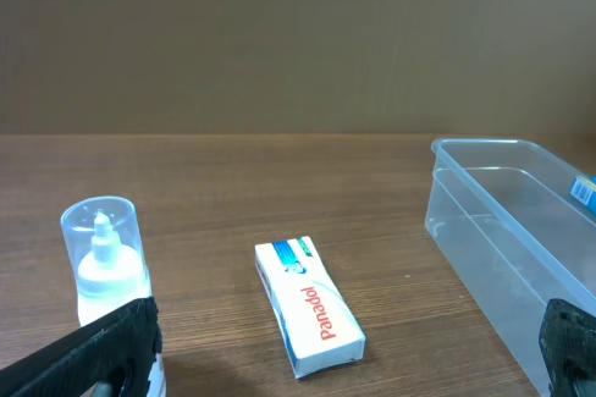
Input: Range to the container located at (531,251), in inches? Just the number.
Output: 10.7
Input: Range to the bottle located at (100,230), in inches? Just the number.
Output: 7.2
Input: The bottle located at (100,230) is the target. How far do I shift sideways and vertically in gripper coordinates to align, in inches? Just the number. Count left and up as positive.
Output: (+4.6, -1.2)
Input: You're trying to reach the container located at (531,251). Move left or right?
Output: right
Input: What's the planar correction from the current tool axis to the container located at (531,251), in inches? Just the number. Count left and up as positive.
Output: (-4.9, -3.7)
